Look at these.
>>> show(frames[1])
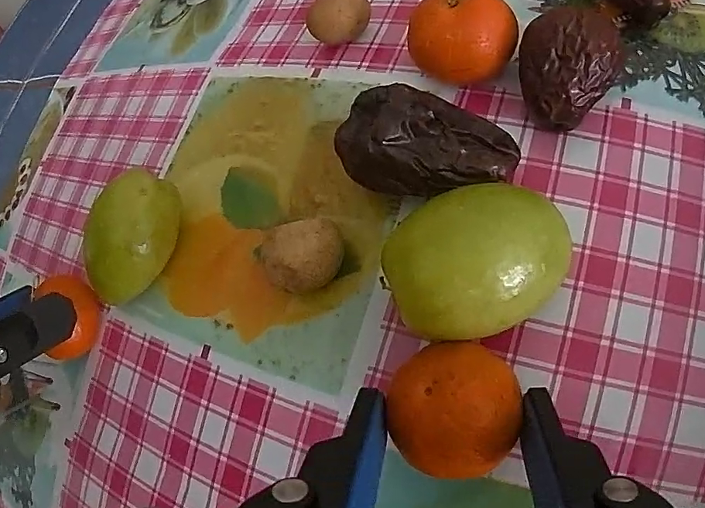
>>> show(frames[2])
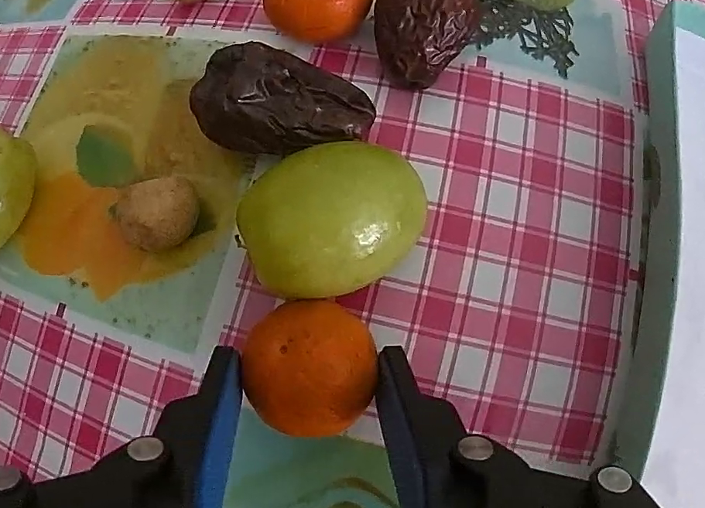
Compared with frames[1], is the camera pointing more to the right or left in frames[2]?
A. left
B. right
B.

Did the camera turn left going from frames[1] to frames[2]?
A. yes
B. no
B.

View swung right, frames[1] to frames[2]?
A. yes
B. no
A.

